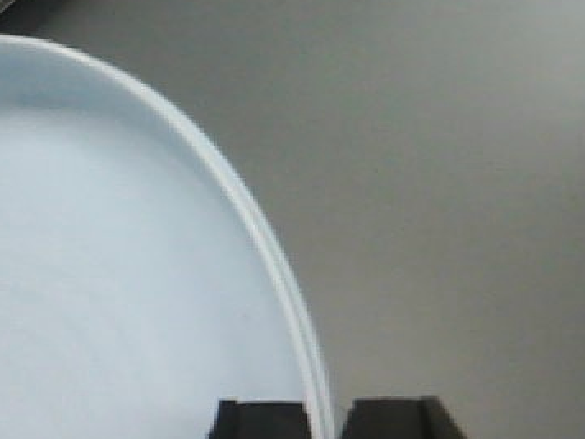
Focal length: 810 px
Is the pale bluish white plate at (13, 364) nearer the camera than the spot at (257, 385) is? No.
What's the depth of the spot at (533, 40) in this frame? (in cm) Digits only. 180.1
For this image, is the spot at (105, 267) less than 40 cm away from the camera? Yes.
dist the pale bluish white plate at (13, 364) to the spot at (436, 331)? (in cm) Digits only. 117.6
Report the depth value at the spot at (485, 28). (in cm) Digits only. 185.2
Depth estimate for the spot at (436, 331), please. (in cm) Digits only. 129.6
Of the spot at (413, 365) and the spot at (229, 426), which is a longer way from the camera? spot at (413, 365)
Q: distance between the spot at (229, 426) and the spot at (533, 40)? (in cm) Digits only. 183.1
